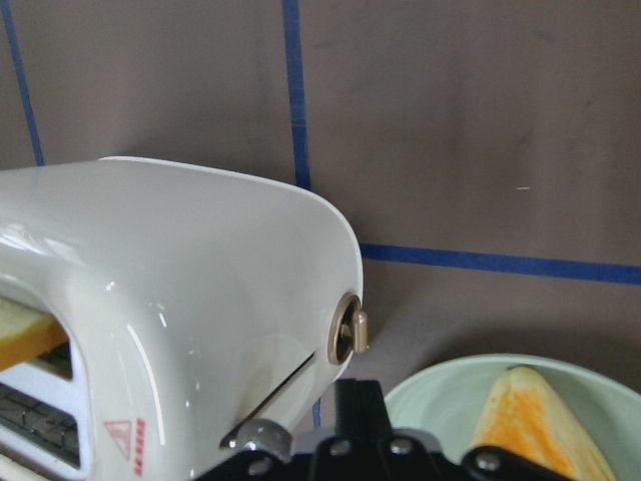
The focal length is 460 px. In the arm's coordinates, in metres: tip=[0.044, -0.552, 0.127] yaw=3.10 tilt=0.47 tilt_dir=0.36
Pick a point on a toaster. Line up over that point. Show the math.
Toaster: at (201, 288)
Going straight down, the gripper lands at: (436, 286)
Offset right in the image ≈ -0.052 m
Offset up in the image ≈ 0.043 m
Image right, in the arm's axes = (cos(yaw), sin(yaw)) = (cos(3.10), sin(3.10)) = (-0.999, 0.042)
Image up, in the arm's axes = (-sin(yaw), cos(yaw)) = (-0.042, -0.999)
Move = offset right × image right + offset up × image up = -0.052 × (-0.999, 0.042) + 0.043 × (-0.042, -0.999) = (0.050, -0.045) m
New position = tip + move = (0.044, -0.552) + (0.050, -0.045) = (0.094, -0.597) m
Length of the move = √(0.050² + (-0.045)²) = 0.067 m
Lined up before the move (within 0.02 m)? 0.067 ≥ 0.02, so no
